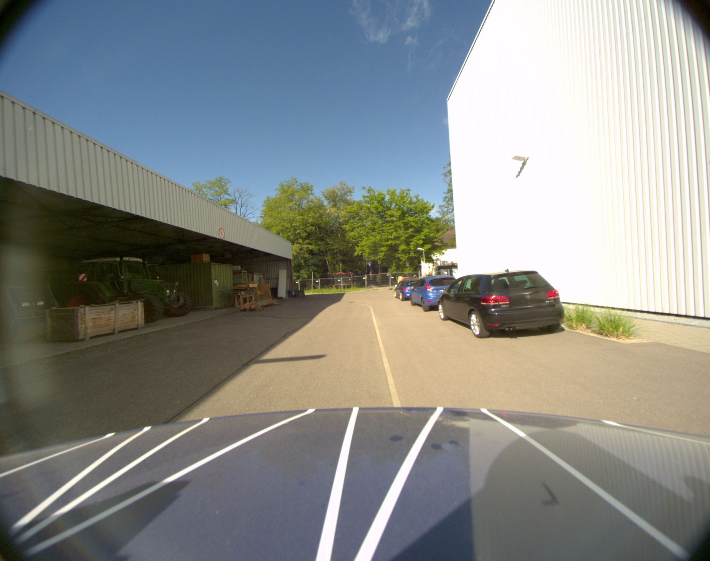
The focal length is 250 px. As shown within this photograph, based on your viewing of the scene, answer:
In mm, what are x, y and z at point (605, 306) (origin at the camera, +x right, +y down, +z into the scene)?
(7296, 688, 7312)

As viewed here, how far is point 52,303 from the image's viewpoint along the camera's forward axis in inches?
339

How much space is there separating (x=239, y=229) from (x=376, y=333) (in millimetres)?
11275

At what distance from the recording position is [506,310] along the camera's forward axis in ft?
16.2

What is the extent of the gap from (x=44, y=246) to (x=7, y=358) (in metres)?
13.5

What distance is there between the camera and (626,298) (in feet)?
22.0

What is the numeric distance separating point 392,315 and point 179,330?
27.6ft

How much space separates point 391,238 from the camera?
3463 cm

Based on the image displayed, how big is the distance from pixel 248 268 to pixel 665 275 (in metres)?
27.1

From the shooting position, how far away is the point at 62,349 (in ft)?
22.7

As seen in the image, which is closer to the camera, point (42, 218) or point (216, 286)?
point (42, 218)

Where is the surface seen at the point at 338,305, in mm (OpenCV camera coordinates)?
(-1185, 1487, 16839)

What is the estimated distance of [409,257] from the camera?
39.8 m

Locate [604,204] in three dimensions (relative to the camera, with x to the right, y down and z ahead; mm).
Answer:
(7101, -2256, 7124)

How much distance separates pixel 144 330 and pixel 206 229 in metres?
4.93

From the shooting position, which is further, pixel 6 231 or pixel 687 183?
pixel 6 231

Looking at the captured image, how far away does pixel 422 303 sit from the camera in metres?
10.7

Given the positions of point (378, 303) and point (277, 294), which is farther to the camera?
point (277, 294)

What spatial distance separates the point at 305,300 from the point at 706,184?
20.9 meters

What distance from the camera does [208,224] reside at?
11.7 meters

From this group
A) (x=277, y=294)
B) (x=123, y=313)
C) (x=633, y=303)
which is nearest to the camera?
(x=633, y=303)

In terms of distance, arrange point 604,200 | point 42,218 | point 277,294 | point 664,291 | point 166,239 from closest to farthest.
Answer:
point 664,291, point 604,200, point 42,218, point 166,239, point 277,294

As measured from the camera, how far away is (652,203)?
19.6 ft
